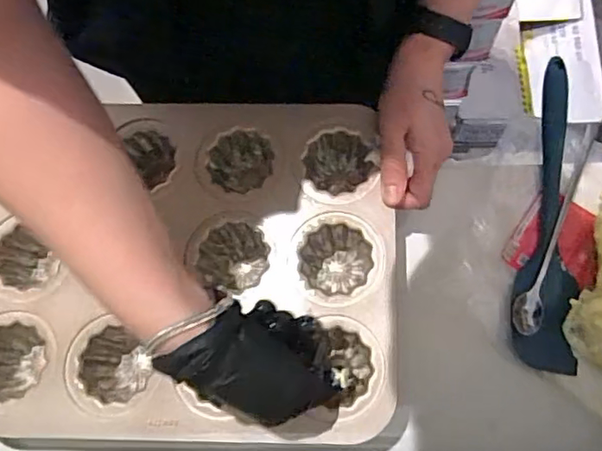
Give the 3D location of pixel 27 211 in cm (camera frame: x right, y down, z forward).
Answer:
(-13.9, -0.8, 29.9)

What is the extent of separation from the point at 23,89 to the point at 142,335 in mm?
141

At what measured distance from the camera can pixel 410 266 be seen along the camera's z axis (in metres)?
0.467

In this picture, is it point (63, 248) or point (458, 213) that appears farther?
point (458, 213)

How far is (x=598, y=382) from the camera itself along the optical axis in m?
0.426

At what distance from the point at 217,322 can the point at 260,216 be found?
0.137m

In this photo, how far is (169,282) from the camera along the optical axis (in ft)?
1.022

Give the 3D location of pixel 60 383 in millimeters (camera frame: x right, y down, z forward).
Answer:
(-169, 110, 419)

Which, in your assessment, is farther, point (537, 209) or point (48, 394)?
point (537, 209)

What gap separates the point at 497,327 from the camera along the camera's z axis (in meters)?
0.445

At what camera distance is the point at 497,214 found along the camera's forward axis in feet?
1.532

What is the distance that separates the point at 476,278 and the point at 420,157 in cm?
11.2

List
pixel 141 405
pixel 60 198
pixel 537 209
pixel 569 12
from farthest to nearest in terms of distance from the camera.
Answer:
pixel 569 12
pixel 537 209
pixel 141 405
pixel 60 198

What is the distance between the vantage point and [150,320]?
305mm

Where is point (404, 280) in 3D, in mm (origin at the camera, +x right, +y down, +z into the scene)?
(87, 45, 464)

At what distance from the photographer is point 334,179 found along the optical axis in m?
0.491

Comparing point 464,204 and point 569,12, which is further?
point 569,12

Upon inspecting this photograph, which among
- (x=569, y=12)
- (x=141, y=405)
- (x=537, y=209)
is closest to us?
(x=141, y=405)

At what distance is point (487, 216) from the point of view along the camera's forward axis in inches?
18.39

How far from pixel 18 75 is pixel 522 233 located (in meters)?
0.381

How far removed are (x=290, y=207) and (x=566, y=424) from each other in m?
0.262

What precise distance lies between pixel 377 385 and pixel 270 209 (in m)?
0.151

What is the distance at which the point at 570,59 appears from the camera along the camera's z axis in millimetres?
1209
